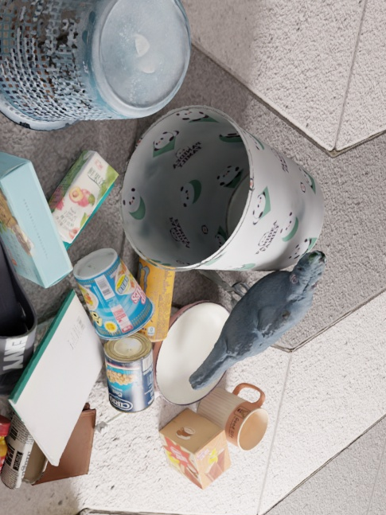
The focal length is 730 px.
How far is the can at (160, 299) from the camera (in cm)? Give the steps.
Edges: (157, 266), (152, 342)
Physical size ≈ 12.1 cm
Size in pixels = √((157 - 152)² + (342 - 266)²) = 76 px
Distance = focal length × physical size / size in pixels = 730 × 12.1 / 76 = 116.2 cm
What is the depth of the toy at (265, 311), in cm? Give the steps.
Edges: (189, 378), (324, 261)
Physical size ≈ 28.5 cm
Size in pixels = √((324 - 189)² + (378 - 261)²) = 179 px
Distance = focal length × physical size / size in pixels = 730 × 28.5 / 179 = 116.2 cm
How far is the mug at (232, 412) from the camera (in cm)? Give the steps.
Edges: (212, 390), (263, 437)
Physical size ≈ 12.8 cm
Size in pixels = √((263 - 212)² + (437 - 390)²) = 69 px
Distance = focal length × physical size / size in pixels = 730 × 12.8 / 69 = 135.4 cm
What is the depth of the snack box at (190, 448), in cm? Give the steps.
Edges: (171, 419), (221, 474)
Physical size ≈ 13.4 cm
Size in pixels = √((221 - 171)² + (474 - 419)²) = 74 px
Distance = focal length × physical size / size in pixels = 730 × 13.4 / 74 = 132.2 cm
